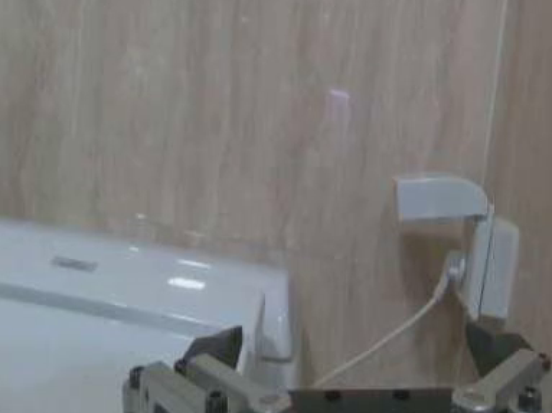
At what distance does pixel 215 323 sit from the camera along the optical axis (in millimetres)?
419

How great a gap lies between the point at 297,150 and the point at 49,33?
1.206 feet

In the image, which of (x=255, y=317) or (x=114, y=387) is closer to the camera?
(x=114, y=387)

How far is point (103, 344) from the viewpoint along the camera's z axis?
38.3 cm

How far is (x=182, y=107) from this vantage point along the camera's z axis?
690 mm

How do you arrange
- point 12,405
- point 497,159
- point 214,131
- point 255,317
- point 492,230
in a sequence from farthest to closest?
point 214,131, point 497,159, point 492,230, point 255,317, point 12,405

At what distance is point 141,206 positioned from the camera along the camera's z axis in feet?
2.307

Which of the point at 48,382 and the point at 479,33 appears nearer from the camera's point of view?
the point at 48,382

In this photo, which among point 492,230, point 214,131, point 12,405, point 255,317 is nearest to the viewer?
point 12,405

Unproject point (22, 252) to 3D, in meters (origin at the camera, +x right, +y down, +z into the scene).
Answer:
(-0.238, 0.032, 0.475)

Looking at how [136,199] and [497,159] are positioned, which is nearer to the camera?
[497,159]

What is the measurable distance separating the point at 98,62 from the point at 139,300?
1.194ft

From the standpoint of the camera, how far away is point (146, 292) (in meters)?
0.441

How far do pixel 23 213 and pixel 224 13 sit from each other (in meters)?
0.361

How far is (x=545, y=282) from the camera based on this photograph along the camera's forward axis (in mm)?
473

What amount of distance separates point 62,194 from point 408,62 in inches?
20.46

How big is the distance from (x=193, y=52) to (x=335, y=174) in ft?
0.790

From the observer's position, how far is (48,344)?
382mm

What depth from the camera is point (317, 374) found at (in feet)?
2.241

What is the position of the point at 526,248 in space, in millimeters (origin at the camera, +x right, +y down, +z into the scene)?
(296, 37, 516)

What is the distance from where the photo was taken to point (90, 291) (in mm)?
436

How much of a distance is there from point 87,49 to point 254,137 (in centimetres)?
25.2

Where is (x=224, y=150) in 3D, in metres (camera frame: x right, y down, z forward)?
(-0.073, -0.062, 0.688)
